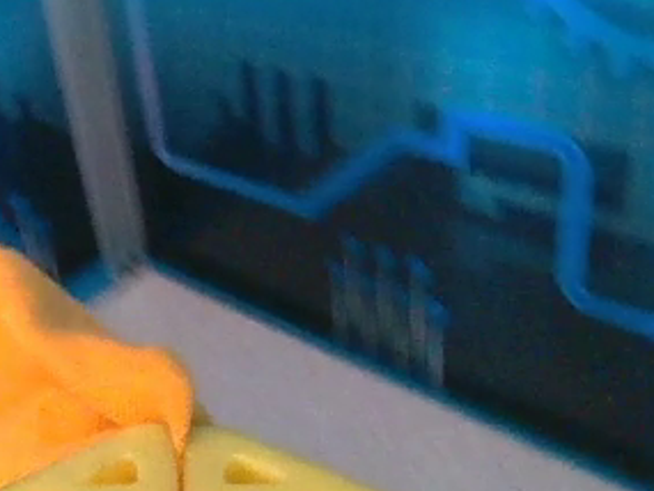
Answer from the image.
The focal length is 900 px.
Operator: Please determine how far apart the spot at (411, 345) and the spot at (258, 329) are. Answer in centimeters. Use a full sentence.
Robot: From the spot at (411, 345) to the spot at (258, 329) it is 16.9 centimeters.
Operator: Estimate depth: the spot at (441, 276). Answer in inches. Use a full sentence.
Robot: The z-distance from the camera to the spot at (441, 276) is 33.1 inches.
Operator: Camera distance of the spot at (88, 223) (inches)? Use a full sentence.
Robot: The spot at (88, 223) lies at roughly 42.5 inches from the camera.
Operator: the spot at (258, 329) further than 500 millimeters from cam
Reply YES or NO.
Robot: YES
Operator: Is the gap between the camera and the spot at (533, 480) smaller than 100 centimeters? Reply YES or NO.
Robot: YES
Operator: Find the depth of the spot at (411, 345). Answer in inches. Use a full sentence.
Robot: The camera is separated from the spot at (411, 345) by 35.9 inches.
